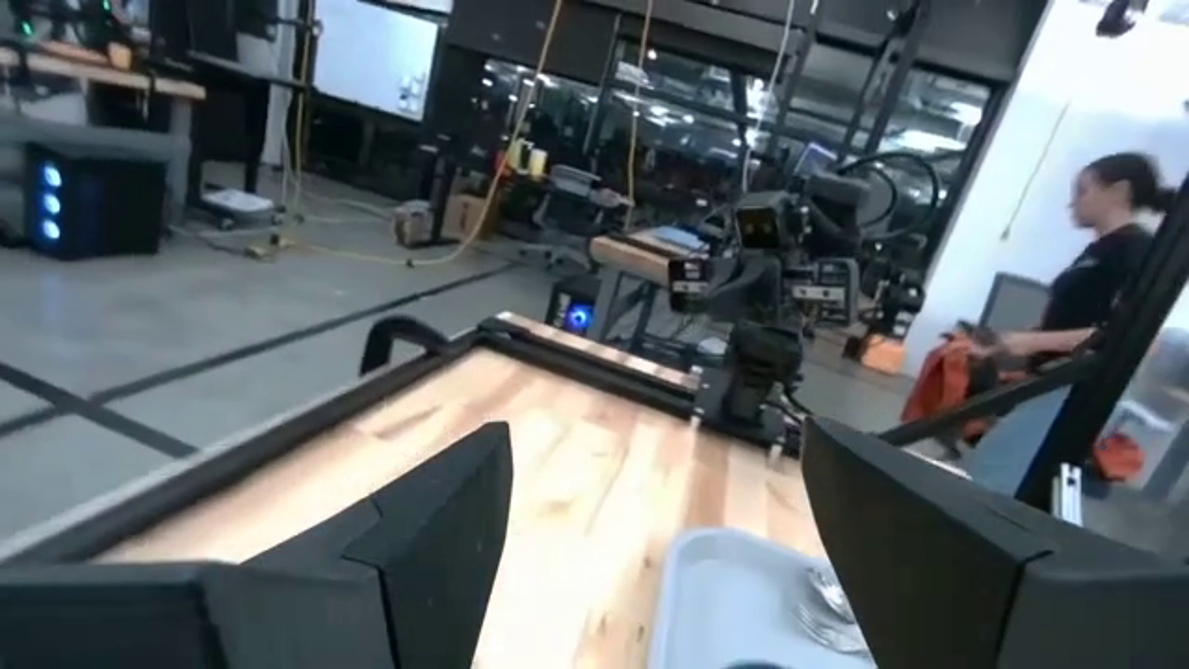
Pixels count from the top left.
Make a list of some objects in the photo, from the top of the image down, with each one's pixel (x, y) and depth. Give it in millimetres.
- whiteboard: [372, 56]; 4682 mm
- wooden workbench: [93, 69]; 3063 mm
- black computer tower: [77, 205]; 3042 mm
- cardboard box: [463, 212]; 5334 mm
- black computer tower: [571, 305]; 3242 mm
- wooden workbench: [604, 484]; 610 mm
- gray plastic tray: [727, 597]; 488 mm

